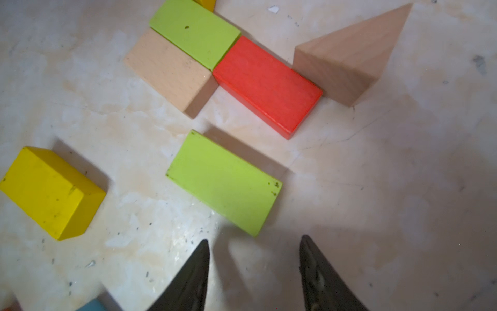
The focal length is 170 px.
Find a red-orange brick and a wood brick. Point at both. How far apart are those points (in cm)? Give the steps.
Red-orange brick: at (268, 84), depth ≈ 9.9 cm
Wood brick: at (169, 69), depth ≈ 11.0 cm
Gap across the image ≈ 6.3 cm
Depth gap = 11.0 - 9.9 = 1.1 cm
Distance = sqrt(gap across the image^2 + depth gap^2) = sqrt(6.3^2 + 1.1^2) = 6.4 cm
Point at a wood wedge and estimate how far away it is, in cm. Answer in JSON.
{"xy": [344, 59], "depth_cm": 8.1}
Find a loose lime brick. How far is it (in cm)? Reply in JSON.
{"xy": [225, 182], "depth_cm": 9.5}
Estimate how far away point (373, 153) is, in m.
0.10
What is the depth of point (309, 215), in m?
0.10
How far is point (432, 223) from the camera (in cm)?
9.1
